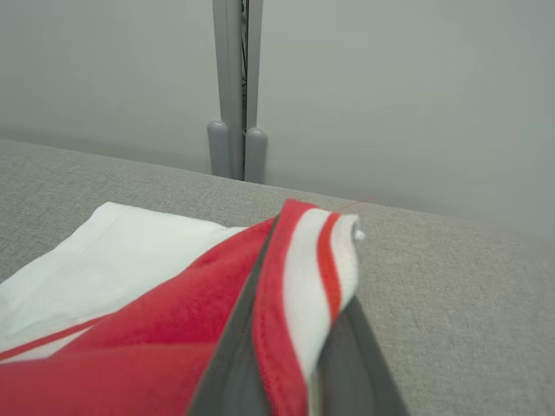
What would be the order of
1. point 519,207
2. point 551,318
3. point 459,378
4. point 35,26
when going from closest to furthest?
point 459,378 < point 551,318 < point 35,26 < point 519,207

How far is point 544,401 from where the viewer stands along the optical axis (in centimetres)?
16.5

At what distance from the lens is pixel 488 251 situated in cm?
24.9

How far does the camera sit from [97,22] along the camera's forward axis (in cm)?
37.2

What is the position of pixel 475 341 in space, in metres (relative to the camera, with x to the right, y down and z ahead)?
(0.141, 0.096, 0.188)

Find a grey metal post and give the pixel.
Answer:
(231, 87)

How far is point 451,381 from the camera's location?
16.9 centimetres

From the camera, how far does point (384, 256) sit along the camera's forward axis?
231 mm

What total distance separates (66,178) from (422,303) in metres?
0.312

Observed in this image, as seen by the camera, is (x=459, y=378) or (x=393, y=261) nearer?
(x=459, y=378)

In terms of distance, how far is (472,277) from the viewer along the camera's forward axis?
227mm

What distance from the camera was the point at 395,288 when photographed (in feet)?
0.690

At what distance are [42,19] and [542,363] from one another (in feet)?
2.128

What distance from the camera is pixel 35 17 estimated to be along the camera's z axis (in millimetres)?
375

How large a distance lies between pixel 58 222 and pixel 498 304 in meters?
0.347

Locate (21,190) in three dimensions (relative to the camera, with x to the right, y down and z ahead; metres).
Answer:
(-0.209, -0.014, 0.240)
